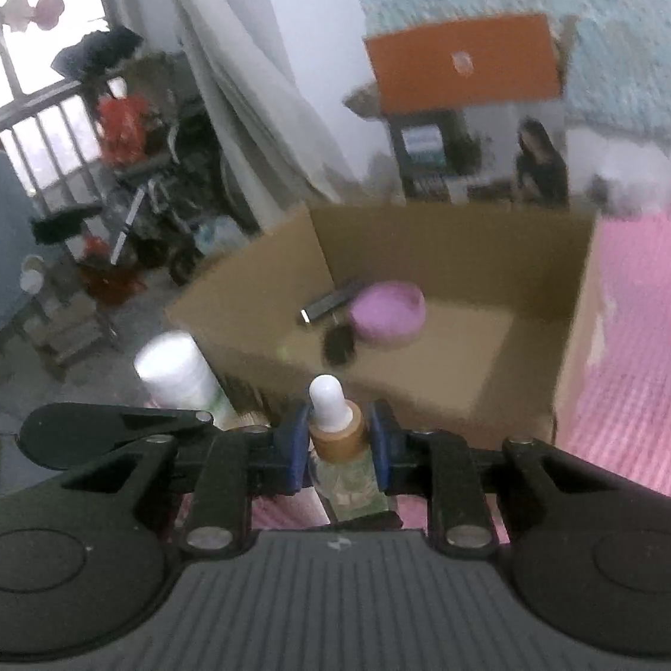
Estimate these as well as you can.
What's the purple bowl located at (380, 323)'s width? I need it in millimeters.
I'd say 75 millimeters.
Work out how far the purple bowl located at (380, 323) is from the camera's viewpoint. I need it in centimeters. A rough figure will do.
Its depth is about 44 centimeters.
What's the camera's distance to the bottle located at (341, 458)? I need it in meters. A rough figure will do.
It's 0.12 meters away.
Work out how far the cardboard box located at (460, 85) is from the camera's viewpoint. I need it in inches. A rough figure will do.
That's 35 inches.
